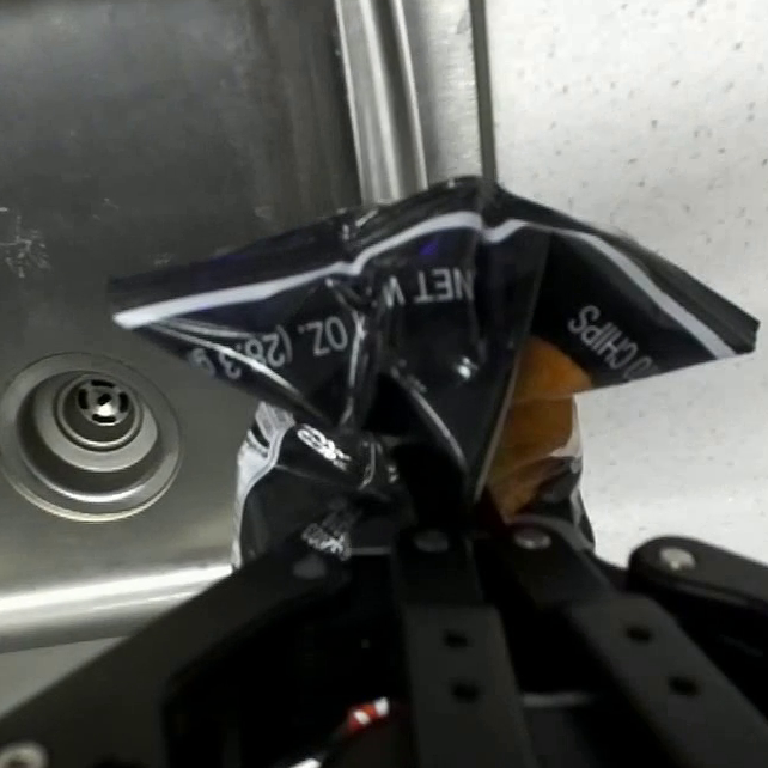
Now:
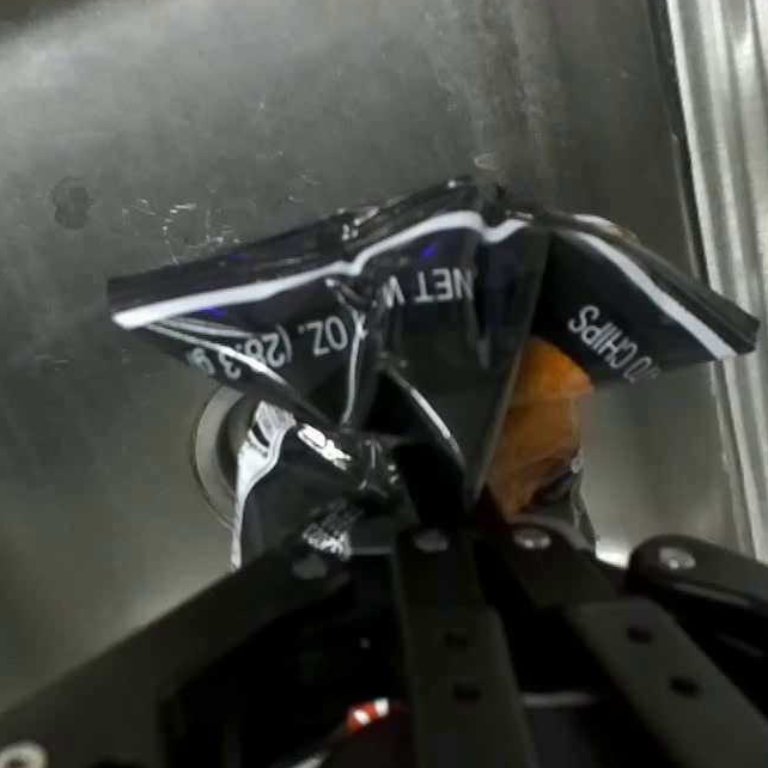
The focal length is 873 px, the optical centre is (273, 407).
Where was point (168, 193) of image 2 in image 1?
out of view
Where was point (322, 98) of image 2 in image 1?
[126, 136]
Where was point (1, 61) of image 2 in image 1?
out of view
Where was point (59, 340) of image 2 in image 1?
out of view
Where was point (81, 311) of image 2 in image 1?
out of view
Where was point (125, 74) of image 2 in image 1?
out of view
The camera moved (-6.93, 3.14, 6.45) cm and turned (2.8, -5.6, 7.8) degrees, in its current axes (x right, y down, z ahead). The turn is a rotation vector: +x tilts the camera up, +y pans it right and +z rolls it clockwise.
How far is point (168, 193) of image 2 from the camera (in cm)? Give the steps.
Match in image 1: out of view, so can't triangulate
Depth by eye ≈ 41.5 cm
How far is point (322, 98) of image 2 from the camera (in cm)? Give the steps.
Match in image 1: (126, 136)
Lens distortion: small
Without the rotation = (126, 136) rotated by (-2.8, 5.6, -7.8) degrees = (182, 201)
Shift in x = 182 - 322 = -140 px
Pixels from centre = 182 - 273 = -91 px
Depth = (focal length * move right - pixels from centre * move ahead) / shift = (873 * (-6.93) - (-91) * 6.45) / (-140) = (-6049.89 - (-586.95)) / (-140) = -5462.94 / (-140) = 39.0 cm
